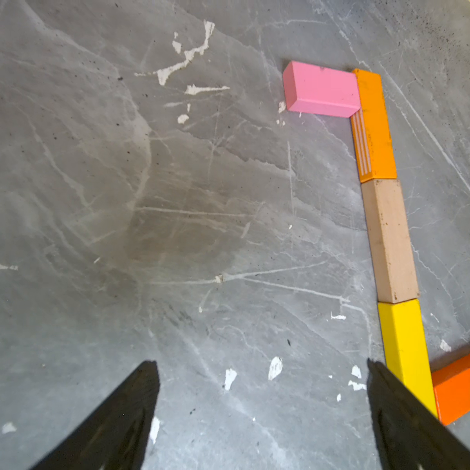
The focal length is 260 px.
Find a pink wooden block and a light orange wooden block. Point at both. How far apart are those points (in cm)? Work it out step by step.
Pink wooden block: pixel (322, 90), depth ≈ 19.3 cm
Light orange wooden block: pixel (397, 288), depth ≈ 19.6 cm
Difference across the image ≈ 14.8 cm
Depth difference = 19.6 − 19.3 = 0.3 cm
Straight-line distance = √(difference across the image² + depth difference²) = √(14.8² + 0.3²) = 14.8 cm
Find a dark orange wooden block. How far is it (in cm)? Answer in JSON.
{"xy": [468, 380], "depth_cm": 21.3}
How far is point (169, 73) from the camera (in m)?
0.16
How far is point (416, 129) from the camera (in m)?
0.26
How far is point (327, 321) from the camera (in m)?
0.18
